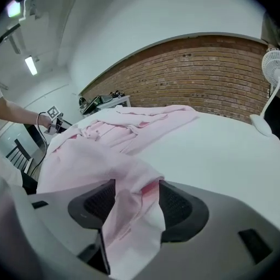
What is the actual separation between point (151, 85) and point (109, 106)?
0.775 metres

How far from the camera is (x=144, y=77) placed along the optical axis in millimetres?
1203

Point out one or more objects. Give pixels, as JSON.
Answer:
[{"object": "white standing fan", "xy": [276, 71]}]

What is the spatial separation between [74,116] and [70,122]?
328mm

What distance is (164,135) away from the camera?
0.206 metres

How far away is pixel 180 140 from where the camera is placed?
0.594 ft

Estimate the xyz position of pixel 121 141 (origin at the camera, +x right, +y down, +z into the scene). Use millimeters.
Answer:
(-45, 5, 201)

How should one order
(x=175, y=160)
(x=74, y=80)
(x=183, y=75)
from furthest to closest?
1. (x=74, y=80)
2. (x=183, y=75)
3. (x=175, y=160)

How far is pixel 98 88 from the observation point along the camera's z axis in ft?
6.849

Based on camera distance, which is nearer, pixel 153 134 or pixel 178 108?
pixel 153 134

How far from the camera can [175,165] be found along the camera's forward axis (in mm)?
134

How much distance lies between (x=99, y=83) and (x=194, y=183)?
278.6 cm

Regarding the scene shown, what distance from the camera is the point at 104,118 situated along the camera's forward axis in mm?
413

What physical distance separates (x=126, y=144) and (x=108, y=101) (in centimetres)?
142.1

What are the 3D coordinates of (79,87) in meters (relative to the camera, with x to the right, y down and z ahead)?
(-2.445, -2.164, 2.570)

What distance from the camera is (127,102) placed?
1.436 metres

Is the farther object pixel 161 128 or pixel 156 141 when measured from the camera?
pixel 161 128

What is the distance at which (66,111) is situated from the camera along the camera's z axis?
2941 mm
